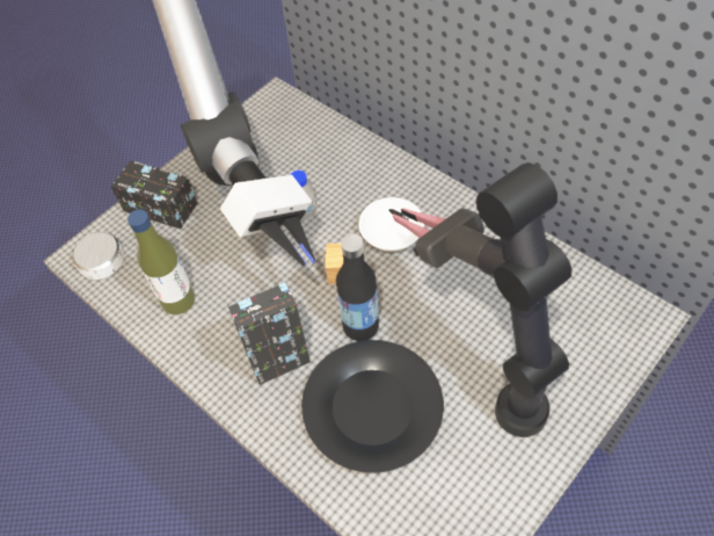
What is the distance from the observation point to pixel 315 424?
1.09 meters

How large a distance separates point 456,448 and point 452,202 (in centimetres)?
45.8

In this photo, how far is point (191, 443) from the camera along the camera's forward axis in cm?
188.9

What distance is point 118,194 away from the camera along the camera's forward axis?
1315 millimetres

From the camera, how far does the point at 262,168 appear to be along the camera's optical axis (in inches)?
55.25

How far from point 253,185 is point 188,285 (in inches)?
9.65

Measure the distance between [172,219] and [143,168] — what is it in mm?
110

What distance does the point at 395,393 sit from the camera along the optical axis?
44.33 inches

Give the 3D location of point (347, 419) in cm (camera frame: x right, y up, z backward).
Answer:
(-1.5, -22.7, -110.7)

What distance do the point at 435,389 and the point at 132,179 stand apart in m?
0.66

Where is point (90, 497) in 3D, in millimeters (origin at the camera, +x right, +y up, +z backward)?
(-669, -575, -1824)

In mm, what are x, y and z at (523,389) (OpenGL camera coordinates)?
(215, -157, -964)

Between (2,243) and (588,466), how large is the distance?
6.057 ft

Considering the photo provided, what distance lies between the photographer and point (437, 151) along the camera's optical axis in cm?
144.4

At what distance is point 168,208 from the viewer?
50.54 inches

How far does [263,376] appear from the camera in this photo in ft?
3.72

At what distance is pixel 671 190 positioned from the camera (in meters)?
1.11

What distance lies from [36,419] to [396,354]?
4.114ft
